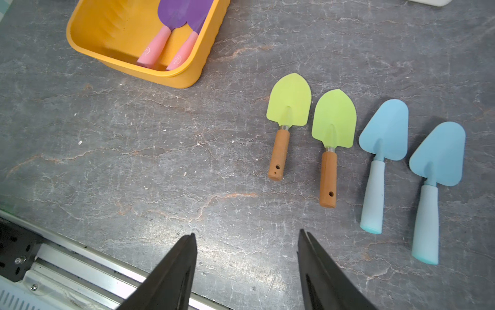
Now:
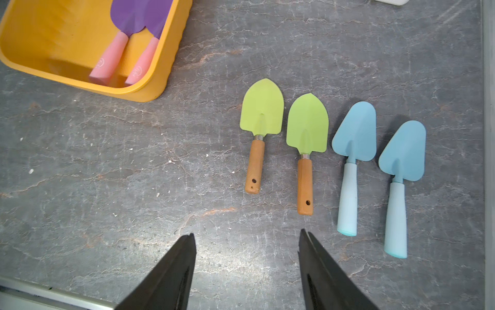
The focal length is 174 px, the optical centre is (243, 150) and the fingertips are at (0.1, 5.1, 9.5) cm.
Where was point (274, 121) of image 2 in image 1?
[300, 114]
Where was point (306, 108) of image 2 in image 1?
[334, 103]
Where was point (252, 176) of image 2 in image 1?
[275, 162]
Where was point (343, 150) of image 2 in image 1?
[370, 147]
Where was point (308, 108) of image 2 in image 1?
[336, 103]
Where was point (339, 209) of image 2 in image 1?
[363, 207]
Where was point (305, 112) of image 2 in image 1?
[333, 107]
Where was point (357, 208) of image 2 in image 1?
[383, 208]
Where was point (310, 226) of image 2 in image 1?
[331, 220]
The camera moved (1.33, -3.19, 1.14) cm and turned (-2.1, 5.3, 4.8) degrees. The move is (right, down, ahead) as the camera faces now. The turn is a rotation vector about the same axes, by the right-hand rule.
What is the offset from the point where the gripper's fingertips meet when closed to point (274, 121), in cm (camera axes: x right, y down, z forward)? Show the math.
Same point in image 1: (300, 114)
Lens distortion: small
Without the rotation = (300, 114) rotated by (2.1, -5.3, -4.8) degrees = (280, 104)
Disparity in y = 104 − 121 = -17 px
Pixels from centre = 104 − 150 = -46 px
Depth = (focal length × move down − pixels from centre × move ahead) ÷ disparity = (174 × (-3.19) − (-46) × 1.14) ÷ (-17) = (-555.06 − (-52.44)) ÷ (-17) = -502.62 ÷ (-17) = 29.6 cm
Right of the camera ≈ 5.2 cm
Down from the camera ≈ -4.7 cm
Offset = (right, down, depth) − fingertips = (5.2, -4.7, 29.6) − (0.1, 5.1, 9.5) = (5.1, -9.8, 20.1) cm
If I closed now, would that point be between the fingertips? no
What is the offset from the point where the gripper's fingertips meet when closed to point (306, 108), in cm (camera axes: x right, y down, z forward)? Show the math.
Same point in image 1: (334, 103)
Lens distortion: small
Without the rotation = (334, 103) rotated by (2.1, -5.3, -4.8) degrees = (311, 92)
Disparity in y = 92 − 108 = -16 px
Pixels from centre = 92 − 150 = -58 px
Depth = (focal length × move down − pixels from centre × move ahead) ÷ disparity = (174 × (-3.19) − (-58) × 1.14) ÷ (-16) = (-555.06 − (-66.12)) ÷ (-16) = -488.94 ÷ (-16) = 30.6 cm
Right of the camera ≈ 11.0 cm
Down from the camera ≈ -6.9 cm
Offset = (right, down, depth) − fingertips = (11.0, -6.9, 30.6) − (0.1, 5.1, 9.5) = (10.9, -12.0, 21.1) cm
If I closed now, would that point be between the fingertips? no
